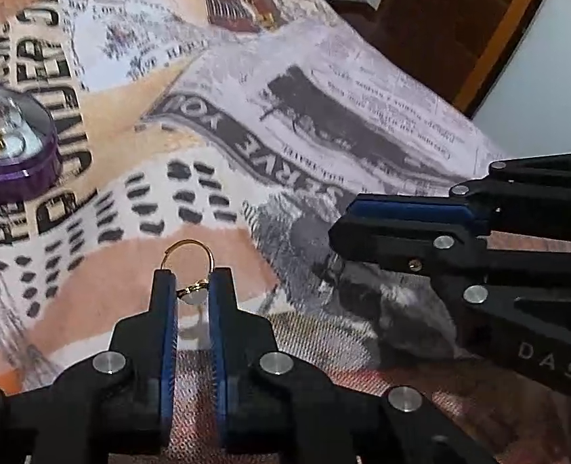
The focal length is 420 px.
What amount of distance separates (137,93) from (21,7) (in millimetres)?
313

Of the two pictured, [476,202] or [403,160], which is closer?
[476,202]

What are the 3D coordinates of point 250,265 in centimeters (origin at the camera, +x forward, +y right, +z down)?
(17.7, -1.4, 1.4)

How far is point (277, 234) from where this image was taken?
19.2 centimetres

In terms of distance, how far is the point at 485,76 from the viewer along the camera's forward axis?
1.104 metres

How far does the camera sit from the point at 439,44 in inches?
70.25

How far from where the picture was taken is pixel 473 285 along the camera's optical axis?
0.385ft

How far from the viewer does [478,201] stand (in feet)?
0.515

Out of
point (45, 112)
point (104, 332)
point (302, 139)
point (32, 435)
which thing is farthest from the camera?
point (302, 139)

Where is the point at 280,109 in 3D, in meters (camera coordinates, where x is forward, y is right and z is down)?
(0.266, -0.002, -0.080)

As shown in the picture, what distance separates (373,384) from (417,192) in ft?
0.472

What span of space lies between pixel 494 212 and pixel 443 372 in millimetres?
65

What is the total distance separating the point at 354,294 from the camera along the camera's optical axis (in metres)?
0.180

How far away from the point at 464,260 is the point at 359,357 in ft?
0.186

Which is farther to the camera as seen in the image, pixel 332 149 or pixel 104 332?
pixel 332 149

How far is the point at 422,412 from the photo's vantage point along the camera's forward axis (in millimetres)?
74

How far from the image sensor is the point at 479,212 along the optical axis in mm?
153

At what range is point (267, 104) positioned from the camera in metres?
0.263

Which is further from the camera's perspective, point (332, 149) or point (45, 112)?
point (332, 149)

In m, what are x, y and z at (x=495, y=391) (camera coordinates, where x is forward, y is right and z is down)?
(0.143, 0.087, 0.065)

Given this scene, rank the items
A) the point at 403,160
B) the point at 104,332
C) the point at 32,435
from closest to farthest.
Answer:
the point at 32,435 < the point at 104,332 < the point at 403,160

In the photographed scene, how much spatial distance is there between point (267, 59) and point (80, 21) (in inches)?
6.98

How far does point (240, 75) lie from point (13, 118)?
151 millimetres
